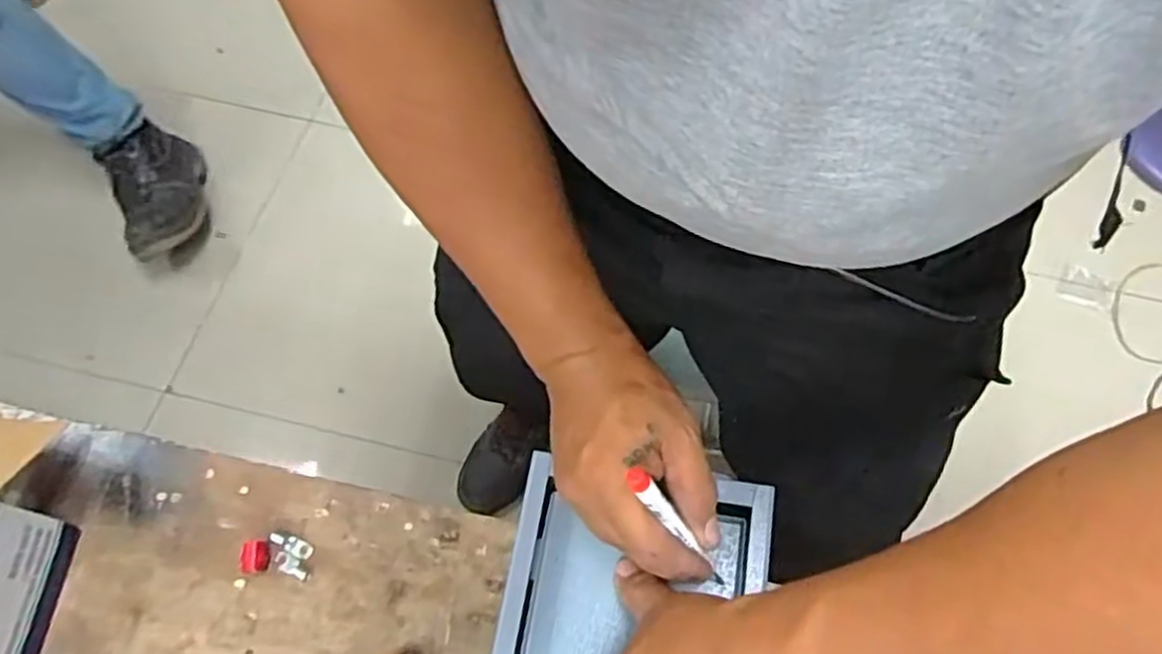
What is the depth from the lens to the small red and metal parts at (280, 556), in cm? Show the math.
Opposite edges: (239, 552), (311, 557)
Real size across the view ≈ 5.1 cm
Size in the image = √((311 − 239)² + (557 − 552)²) = 72 px
Focal length ≈ 760 px
Depth = focal length × real size ÷ size in the image = 760 × 5.1 ÷ 72 = 53.8 cm
